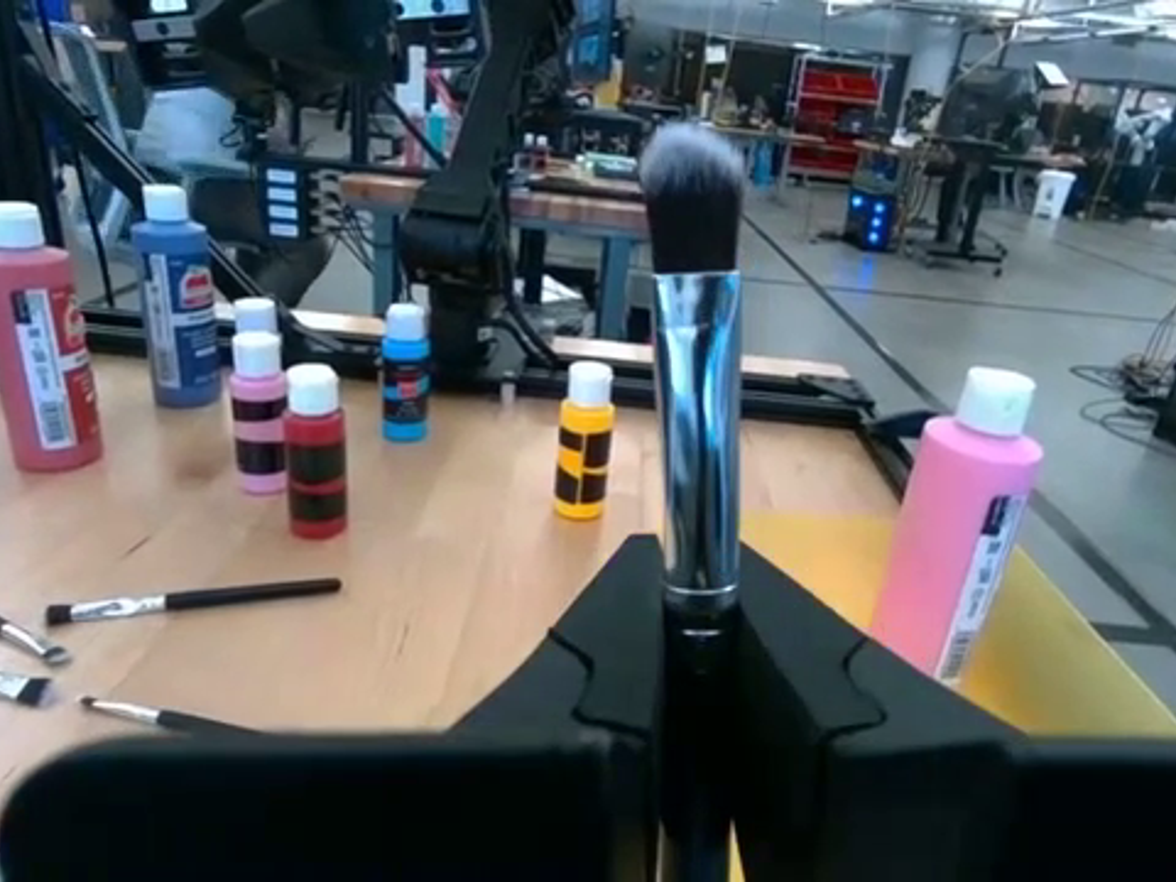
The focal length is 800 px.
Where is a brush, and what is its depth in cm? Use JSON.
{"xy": [15, 687], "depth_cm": 33.5}
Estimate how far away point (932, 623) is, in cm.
36.1
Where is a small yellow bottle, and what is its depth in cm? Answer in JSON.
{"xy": [586, 417], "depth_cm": 49.1}
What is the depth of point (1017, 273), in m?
5.432
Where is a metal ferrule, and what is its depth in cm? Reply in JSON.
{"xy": [697, 297], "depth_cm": 7.8}
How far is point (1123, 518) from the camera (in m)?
2.550
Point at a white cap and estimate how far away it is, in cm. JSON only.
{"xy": [995, 395], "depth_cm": 33.2}
